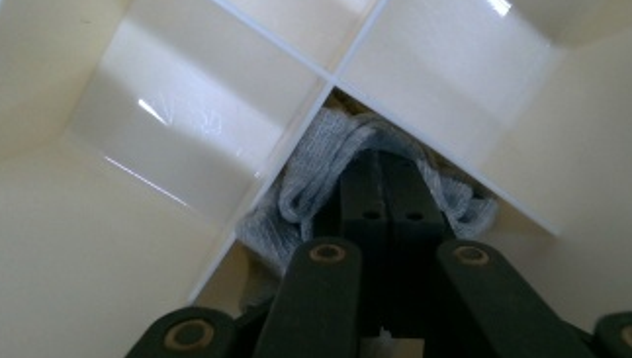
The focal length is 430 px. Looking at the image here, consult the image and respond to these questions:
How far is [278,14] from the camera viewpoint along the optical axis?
12.1cm

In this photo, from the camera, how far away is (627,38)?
0.102 meters

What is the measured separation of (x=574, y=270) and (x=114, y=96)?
0.126m

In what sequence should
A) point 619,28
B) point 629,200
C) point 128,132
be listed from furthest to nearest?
1. point 128,132
2. point 619,28
3. point 629,200

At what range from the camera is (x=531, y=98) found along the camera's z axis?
12.6cm

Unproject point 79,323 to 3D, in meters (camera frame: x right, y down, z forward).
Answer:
(-0.046, 0.028, 0.085)

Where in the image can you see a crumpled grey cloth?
(316, 180)

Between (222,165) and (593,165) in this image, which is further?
(222,165)

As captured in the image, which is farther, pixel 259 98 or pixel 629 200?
pixel 259 98

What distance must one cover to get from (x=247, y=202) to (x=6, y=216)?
5.9 centimetres

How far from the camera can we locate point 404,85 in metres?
0.126

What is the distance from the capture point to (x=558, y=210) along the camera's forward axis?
9.2 cm

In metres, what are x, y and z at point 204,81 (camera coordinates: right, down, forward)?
(-0.033, -0.029, 0.126)

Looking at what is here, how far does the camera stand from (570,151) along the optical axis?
99 millimetres

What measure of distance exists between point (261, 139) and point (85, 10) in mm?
55

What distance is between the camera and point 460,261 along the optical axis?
0.065 meters

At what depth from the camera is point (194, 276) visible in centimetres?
11.9

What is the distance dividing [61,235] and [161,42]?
0.059m
